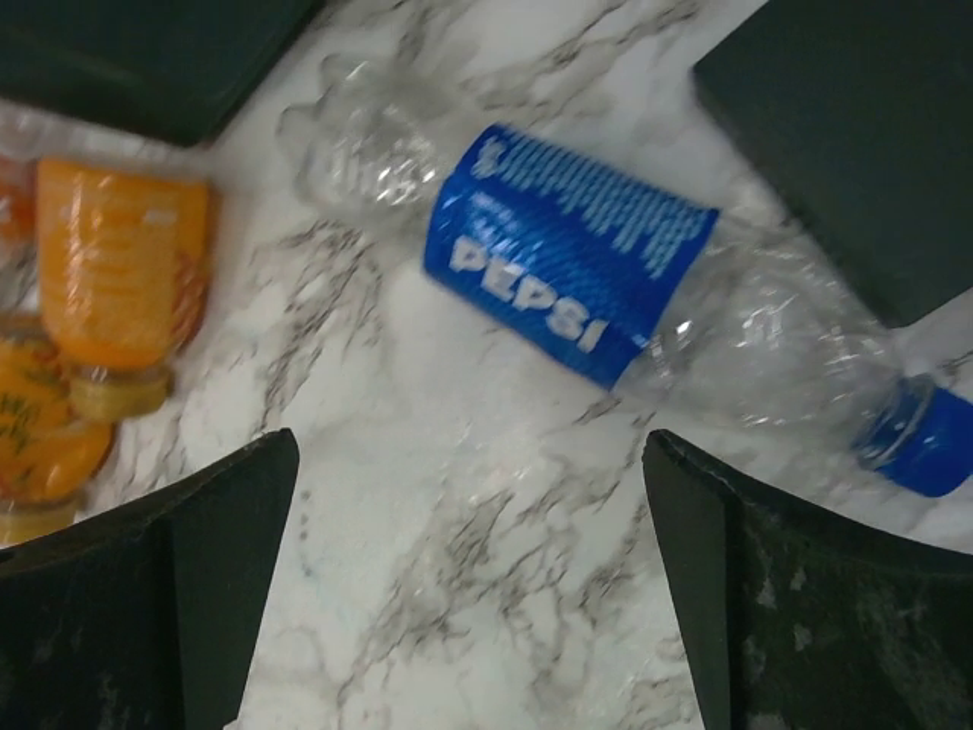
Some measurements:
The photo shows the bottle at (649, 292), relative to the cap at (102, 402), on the right.
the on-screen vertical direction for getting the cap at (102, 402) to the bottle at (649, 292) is up
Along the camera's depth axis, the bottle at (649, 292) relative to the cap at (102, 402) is closer.
